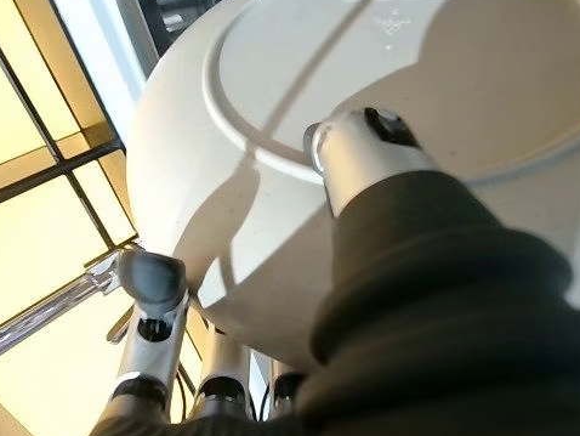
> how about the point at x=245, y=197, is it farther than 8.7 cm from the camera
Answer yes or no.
yes
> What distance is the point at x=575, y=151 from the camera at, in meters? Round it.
0.11
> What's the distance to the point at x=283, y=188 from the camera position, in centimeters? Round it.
11
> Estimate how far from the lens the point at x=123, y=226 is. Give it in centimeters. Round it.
45
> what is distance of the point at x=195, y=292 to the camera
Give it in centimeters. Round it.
11
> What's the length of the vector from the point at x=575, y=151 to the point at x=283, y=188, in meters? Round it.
0.08
